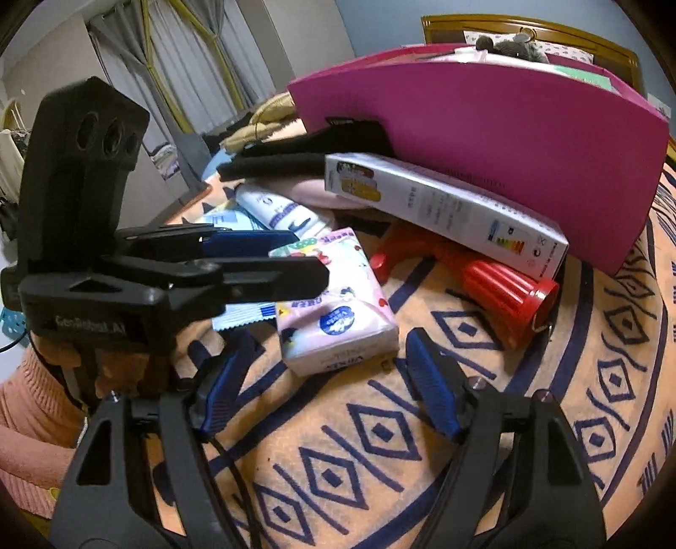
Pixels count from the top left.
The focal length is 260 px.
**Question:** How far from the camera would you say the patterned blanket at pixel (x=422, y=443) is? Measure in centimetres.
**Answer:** roughly 8.6cm

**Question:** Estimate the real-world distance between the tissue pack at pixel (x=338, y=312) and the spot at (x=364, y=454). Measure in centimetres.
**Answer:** roughly 6.7cm

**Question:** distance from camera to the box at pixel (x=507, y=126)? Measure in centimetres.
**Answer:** roughly 9.7cm

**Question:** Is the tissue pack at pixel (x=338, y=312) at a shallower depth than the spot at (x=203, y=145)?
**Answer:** yes

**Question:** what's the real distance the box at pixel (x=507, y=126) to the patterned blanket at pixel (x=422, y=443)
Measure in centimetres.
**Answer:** roughly 15.8cm

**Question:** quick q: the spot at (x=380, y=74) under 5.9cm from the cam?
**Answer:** no

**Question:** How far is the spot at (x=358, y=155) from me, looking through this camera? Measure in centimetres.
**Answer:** roughly 16.2cm

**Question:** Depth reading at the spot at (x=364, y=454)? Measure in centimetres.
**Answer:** roughly 9.0cm

